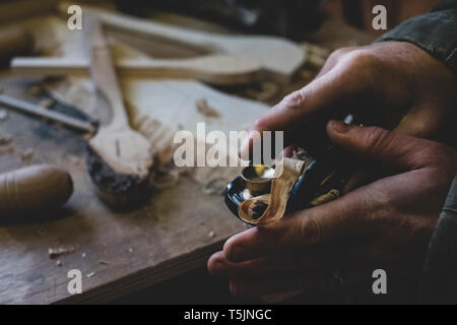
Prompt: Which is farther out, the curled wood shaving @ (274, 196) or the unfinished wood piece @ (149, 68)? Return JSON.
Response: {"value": "unfinished wood piece"}

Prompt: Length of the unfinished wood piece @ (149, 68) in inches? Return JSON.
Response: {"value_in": 9.6}

